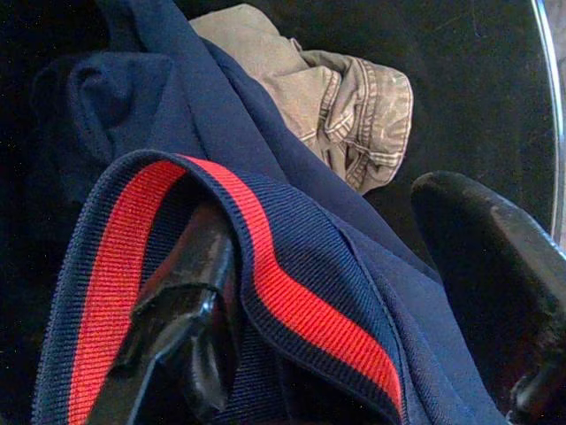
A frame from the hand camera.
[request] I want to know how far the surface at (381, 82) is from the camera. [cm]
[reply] 25.9
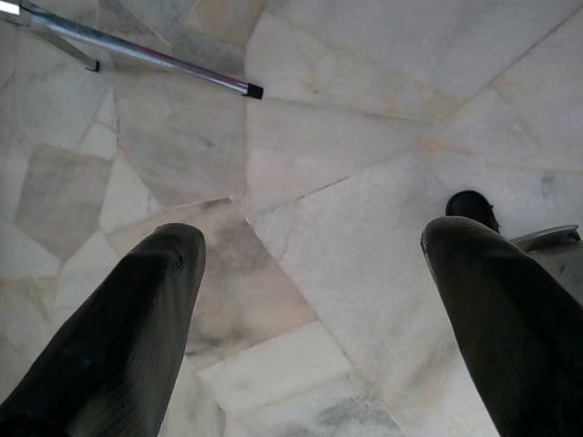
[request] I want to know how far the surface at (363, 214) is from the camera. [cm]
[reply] 64.4
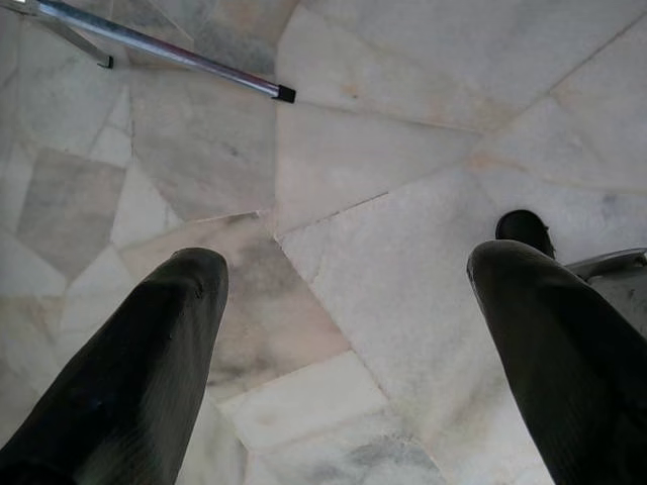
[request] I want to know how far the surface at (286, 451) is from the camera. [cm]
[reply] 74.9
